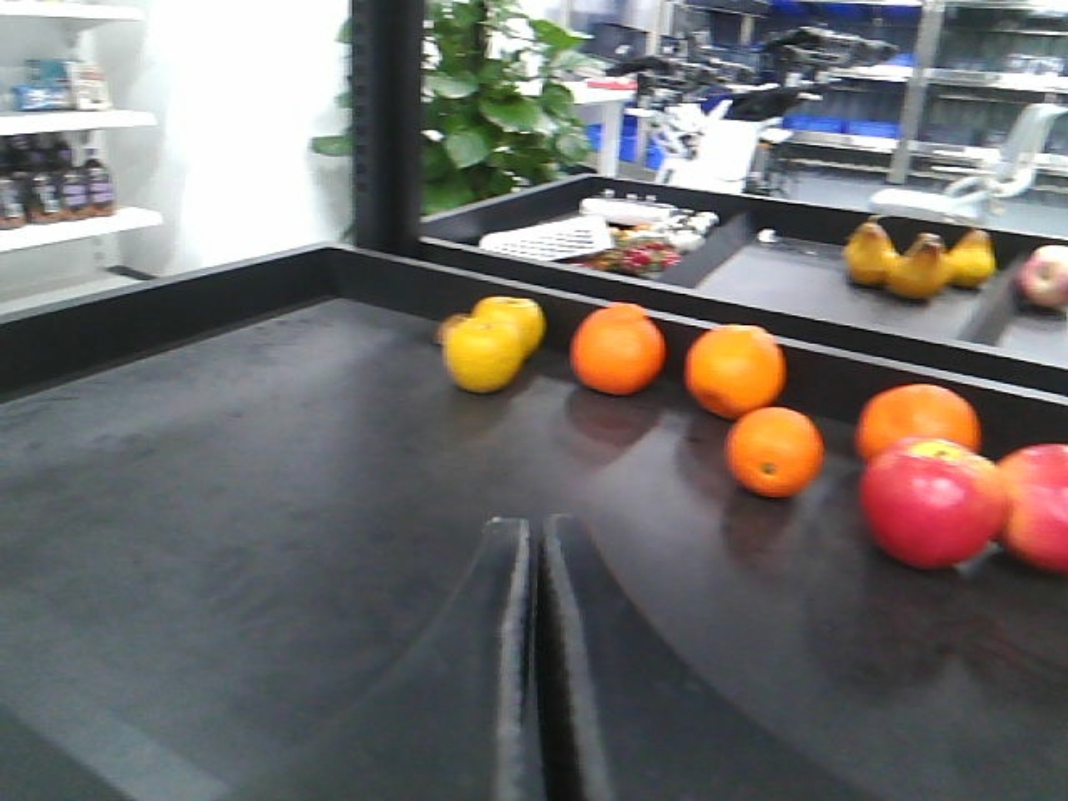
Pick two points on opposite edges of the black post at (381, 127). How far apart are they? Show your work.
Real size ~ 8.8 cm
Edge pixels: (354, 127), (421, 127)
Apparent size = 421 - 354 = 67 px
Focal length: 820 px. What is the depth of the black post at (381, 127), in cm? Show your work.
Distance = focal length * real size / apparent size = 820 * 8.8 / 67 = 107.7 cm
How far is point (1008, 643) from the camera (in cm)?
54.8
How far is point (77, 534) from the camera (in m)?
0.596
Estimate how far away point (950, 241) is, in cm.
147.2
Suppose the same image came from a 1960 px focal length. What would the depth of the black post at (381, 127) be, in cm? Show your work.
Distance = focal length * real size / apparent size = 1960 * 8.8 / 67 = 257.4 cm
